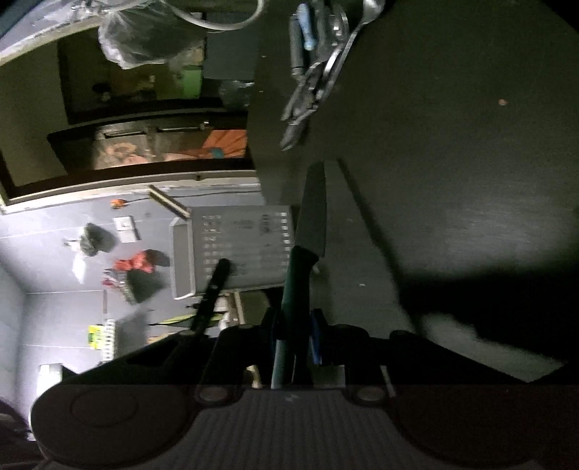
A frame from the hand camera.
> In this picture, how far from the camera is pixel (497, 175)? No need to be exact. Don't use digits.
Three inches
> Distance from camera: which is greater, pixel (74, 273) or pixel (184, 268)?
Pixel (74, 273)
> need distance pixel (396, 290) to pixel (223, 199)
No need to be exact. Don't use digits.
Forty-four inches
